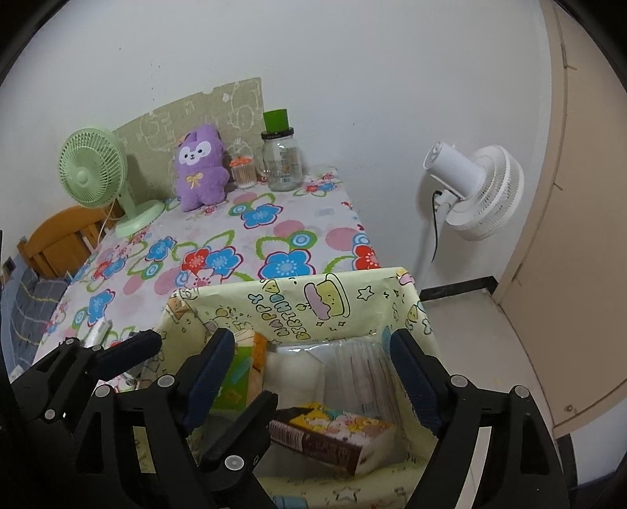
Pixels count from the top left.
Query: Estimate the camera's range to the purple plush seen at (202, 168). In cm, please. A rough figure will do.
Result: 48 centimeters
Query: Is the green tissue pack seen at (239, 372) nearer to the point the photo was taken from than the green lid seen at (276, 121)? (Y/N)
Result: Y
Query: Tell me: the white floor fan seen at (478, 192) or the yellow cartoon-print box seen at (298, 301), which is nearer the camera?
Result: the yellow cartoon-print box
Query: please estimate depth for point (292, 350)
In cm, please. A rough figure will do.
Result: 21 centimeters
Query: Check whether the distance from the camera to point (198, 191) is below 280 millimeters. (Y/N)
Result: N
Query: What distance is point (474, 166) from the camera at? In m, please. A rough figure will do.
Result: 0.46 meters
